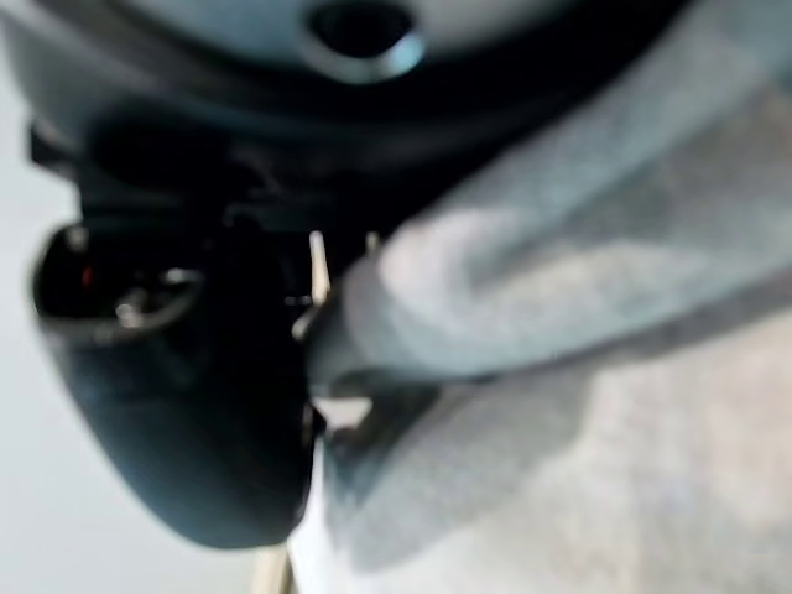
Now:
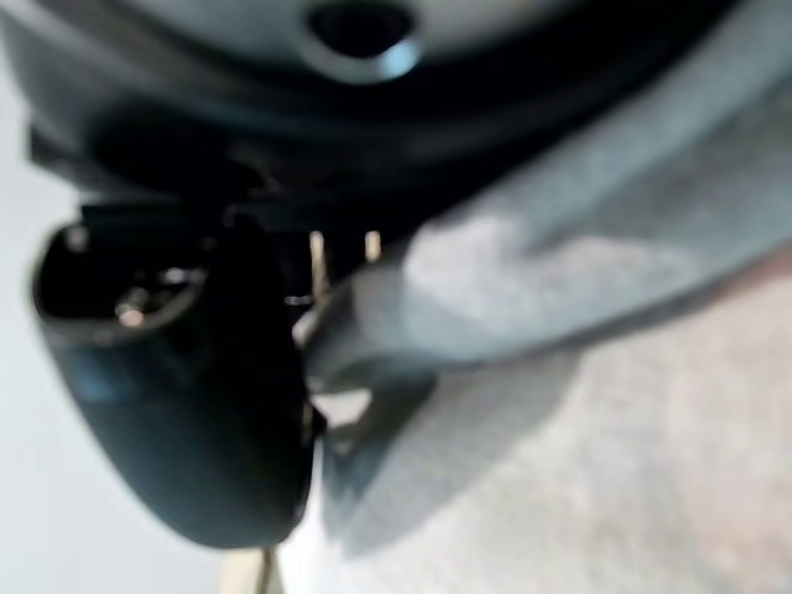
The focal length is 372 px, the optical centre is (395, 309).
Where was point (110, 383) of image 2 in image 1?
on the gripper
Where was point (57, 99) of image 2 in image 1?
on the gripper
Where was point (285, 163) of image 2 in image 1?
on the gripper
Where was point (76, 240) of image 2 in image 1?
on the gripper
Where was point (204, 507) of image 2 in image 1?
on the gripper
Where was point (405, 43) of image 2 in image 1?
moved
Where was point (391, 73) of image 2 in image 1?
moved
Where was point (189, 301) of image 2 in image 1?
on the gripper
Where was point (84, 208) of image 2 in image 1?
on the gripper
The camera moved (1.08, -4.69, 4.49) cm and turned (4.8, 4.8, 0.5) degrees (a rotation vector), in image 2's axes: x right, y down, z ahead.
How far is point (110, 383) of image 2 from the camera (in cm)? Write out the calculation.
In image 1: it moves with the camera, so can't triangulate
Depth ≈ 6.7 cm
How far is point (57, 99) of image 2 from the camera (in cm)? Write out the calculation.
In image 1: it moves with the camera, so can't triangulate
Depth ≈ 6.1 cm
